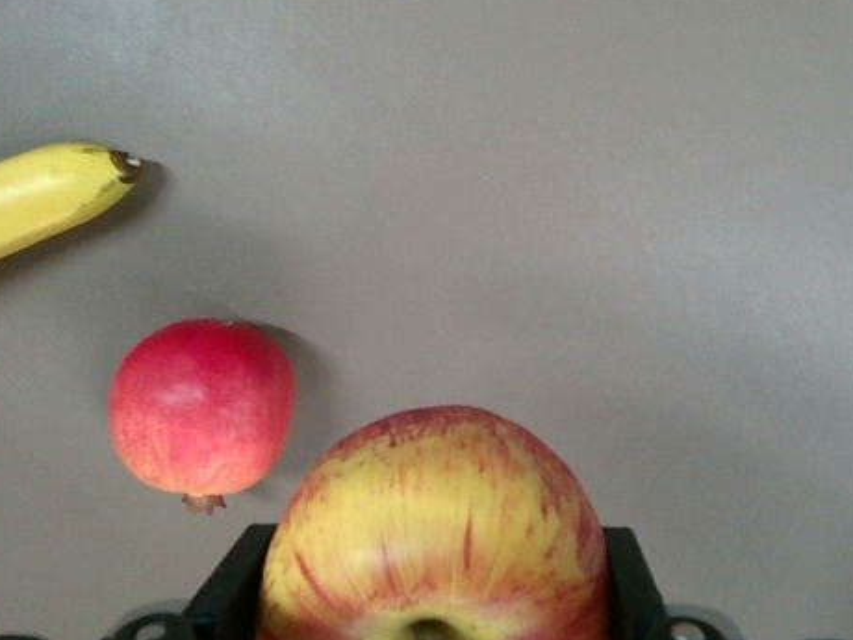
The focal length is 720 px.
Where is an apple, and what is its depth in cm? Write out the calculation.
Location: (434, 611)
Opposite edges: (264, 576), (607, 576)
Size in the image = 607 - 264 = 343 px
Physical size ~ 6.3 cm
Depth = focal length * physical size / size in the image = 720 * 6.3 / 343 = 13.2 cm
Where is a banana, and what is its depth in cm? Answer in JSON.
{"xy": [23, 199], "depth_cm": 30.1}
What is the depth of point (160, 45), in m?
0.33
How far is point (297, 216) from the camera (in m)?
0.34
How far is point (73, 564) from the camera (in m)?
0.37
